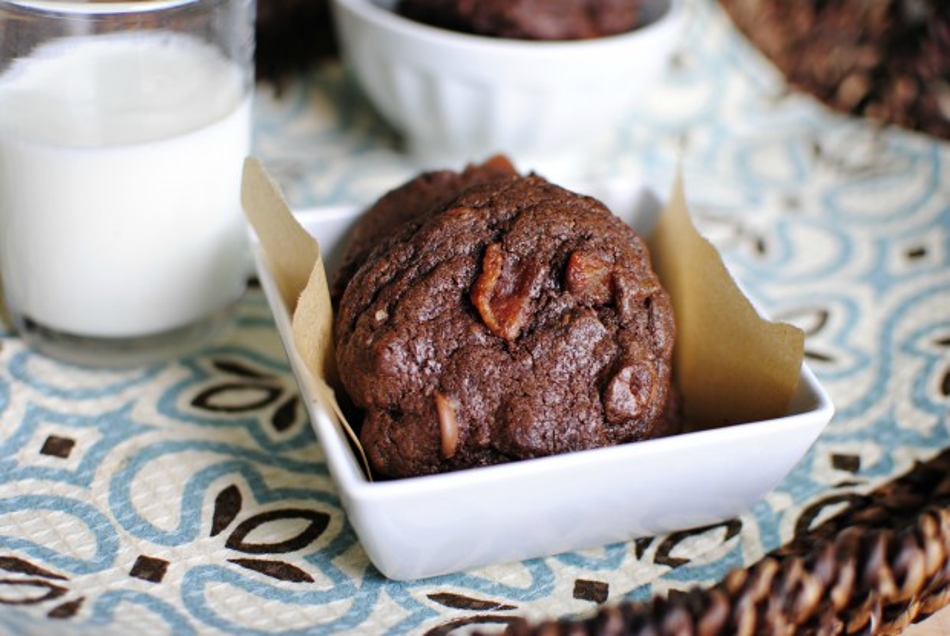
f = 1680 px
Q1. Measure the parchment paper liner at [684, 259] to the white ceramic bowl at [558, 480], straight line.
Options: 8.2 cm | 4.8 cm
A1. 8.2 cm

Q2. Between the chocolate cookie at [506, 333] and the point at [25, 135], what's the distance?
Options: 4.7 cm | 7.6 cm | 12.4 cm
A2. 12.4 cm

Q3. Taking depth into account, what's the distance between the point at [62, 2] and the point at [745, 348]?
Options: 17.2 cm | 8.6 cm | 4.3 cm
A3. 17.2 cm

Q4. Taking the white ceramic bowl at [558, 480] as the closer one, how much farther is the parchment paper liner at [684, 259]?
Options: 0.9 cm | 6.0 cm | 1.7 cm | 3.1 cm
A4. 6.0 cm

Q5. How far off is the point at [25, 135] from whoever took this picture?
Options: 38.7 cm | 80.4 cm
A5. 38.7 cm

Q6. what is distance of the chocolate cookie at [506, 333] to the camera
Options: 35.2 cm | 11.9 cm | 20.5 cm
A6. 35.2 cm

